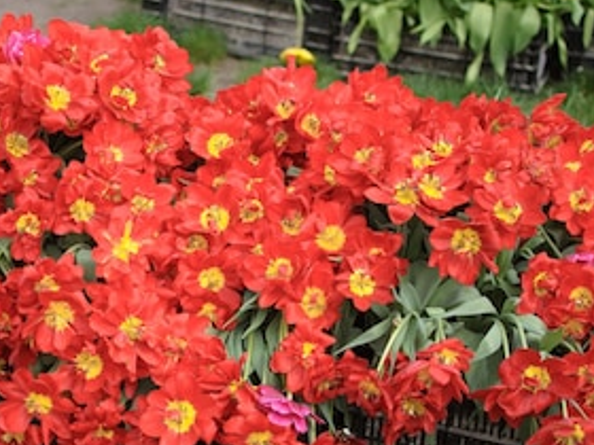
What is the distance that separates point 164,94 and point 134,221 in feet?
1.57

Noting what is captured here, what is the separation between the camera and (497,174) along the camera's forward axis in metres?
3.10

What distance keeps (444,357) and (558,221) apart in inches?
23.8

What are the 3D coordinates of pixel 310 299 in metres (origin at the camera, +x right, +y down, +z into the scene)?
(0.03, 0.17, 3.00)

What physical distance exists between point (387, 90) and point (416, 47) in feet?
6.73

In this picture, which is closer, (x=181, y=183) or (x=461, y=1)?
(x=181, y=183)

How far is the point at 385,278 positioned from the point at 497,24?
2.61m

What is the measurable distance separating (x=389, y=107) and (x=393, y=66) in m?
2.19

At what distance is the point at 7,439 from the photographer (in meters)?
2.92

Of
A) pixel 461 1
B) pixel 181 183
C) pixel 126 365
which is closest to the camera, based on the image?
pixel 126 365

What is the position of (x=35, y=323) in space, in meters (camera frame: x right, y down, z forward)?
(-0.55, 0.21, 2.92)

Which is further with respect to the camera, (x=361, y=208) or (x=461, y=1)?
(x=461, y=1)

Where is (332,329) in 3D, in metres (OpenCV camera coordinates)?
(0.08, 0.24, 3.10)

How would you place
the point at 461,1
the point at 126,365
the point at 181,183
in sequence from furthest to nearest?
the point at 461,1 → the point at 181,183 → the point at 126,365

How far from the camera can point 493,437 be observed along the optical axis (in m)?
3.04

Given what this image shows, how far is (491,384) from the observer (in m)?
2.98

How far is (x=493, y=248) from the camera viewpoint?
9.92ft

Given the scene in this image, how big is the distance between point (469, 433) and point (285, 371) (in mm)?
455

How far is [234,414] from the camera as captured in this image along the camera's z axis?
9.50ft

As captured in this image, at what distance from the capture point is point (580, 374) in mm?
2845

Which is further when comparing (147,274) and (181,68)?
(181,68)

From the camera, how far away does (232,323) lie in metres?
3.05

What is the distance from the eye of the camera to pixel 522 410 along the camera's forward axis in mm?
2841
